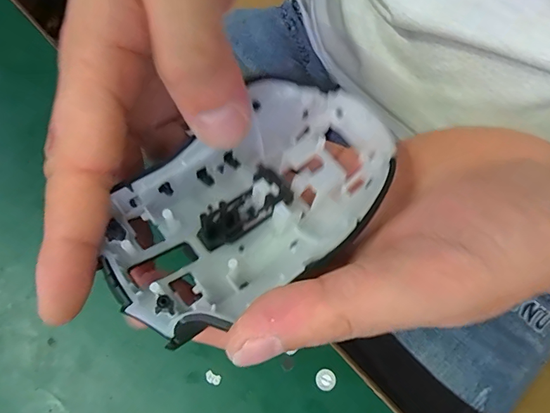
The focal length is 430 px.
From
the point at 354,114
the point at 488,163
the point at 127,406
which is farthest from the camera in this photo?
the point at 127,406

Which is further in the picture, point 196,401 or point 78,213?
point 196,401

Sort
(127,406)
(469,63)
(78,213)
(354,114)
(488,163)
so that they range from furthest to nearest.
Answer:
(469,63) → (127,406) → (354,114) → (488,163) → (78,213)

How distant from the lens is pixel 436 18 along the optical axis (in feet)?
0.76

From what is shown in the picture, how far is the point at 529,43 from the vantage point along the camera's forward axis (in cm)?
22.3

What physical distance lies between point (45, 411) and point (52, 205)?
14.3cm

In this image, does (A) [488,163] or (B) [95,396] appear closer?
(A) [488,163]

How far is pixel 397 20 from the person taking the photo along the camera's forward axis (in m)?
0.24

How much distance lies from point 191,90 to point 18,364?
7.30 inches

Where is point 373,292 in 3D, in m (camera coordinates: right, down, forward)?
(0.028, 0.025, 0.123)

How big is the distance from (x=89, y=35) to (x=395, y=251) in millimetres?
119

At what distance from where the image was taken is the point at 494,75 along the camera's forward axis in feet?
0.79

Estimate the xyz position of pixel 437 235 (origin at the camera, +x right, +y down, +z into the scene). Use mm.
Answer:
(48, 9, 125)

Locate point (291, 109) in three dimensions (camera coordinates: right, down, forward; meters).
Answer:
(0.007, -0.040, 0.178)

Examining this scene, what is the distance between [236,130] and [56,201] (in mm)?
64

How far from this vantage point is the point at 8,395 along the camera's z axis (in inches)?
8.71

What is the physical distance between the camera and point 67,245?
0.13m

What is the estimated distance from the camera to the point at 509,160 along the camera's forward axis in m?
0.15

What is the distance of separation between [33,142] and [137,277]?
161 mm

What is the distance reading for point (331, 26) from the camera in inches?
12.65

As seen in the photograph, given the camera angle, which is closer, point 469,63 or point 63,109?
point 63,109

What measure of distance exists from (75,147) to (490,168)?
14.2 centimetres

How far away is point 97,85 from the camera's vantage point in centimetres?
13.7
